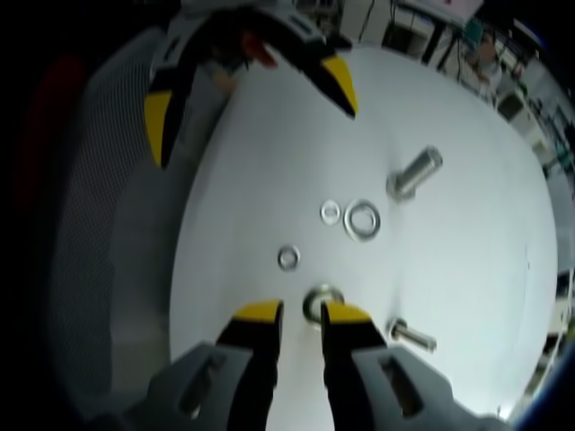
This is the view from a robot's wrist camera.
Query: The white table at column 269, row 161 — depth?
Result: Roughly 18.3 cm.
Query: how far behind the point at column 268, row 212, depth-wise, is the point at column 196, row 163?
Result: Roughly 2.8 cm.
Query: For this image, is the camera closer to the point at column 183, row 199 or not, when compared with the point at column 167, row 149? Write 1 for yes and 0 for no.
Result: 0
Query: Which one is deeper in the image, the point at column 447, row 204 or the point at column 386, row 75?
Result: The point at column 386, row 75.
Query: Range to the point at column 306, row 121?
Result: Roughly 19.7 cm.
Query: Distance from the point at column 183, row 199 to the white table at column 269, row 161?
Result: Roughly 11.0 cm.
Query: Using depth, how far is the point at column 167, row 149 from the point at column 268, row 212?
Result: Roughly 10.0 cm.
